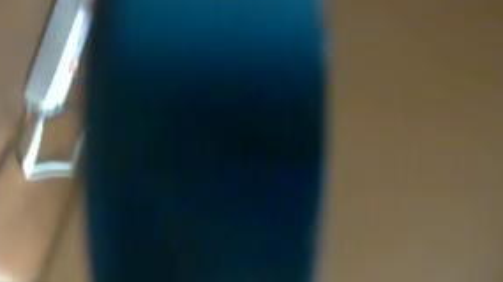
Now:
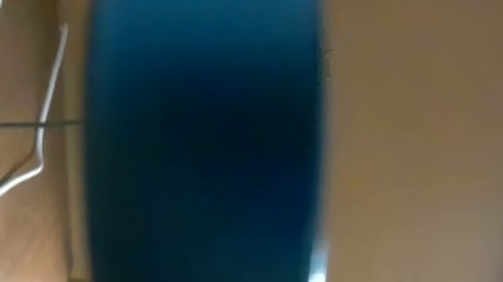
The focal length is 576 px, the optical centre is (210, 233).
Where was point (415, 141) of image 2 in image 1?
[391, 272]
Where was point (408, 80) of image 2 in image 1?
[403, 218]
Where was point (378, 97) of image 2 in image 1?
[374, 223]
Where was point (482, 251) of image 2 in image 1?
out of view
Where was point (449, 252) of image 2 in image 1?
out of view
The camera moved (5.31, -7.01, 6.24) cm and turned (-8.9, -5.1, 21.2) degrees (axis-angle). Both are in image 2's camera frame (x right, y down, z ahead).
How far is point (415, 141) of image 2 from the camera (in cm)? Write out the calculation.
In image 1: (391, 272)
Lens distortion: small
With the camera's turn undone = (391, 272) rotated by (8.9, 5.1, -21.2) degrees = (436, 103)
Shift in y = 103 - 141 = -38 px
Pixels from centre = 103 - 233 = -130 px
Depth = (focal length * move down - pixels from centre * move ahead) / shift = (576 * (-7.01) - (-130) * 6.24) / (-38) = (-4037.76 - (-811.2)) / (-38) = -3226.56 / (-38) = 84.9 cm
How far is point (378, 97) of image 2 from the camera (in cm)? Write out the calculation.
In image 1: (374, 223)
Lens distortion: small
With the camera's turn undone = (374, 223) rotated by (8.9, 5.1, -21.2) degrees = (402, 61)
Shift in y = 61 - 97 = -36 px
Pixels from centre = 61 - 233 = -172 px
Depth = (focal length * move down - pixels from centre * move ahead) / shift = (576 * (-7.01) - (-172) * 6.24) / (-36) = (-4037.76 - (-1073.28)) / (-36) = -2964.48 / (-36) = 82.3 cm
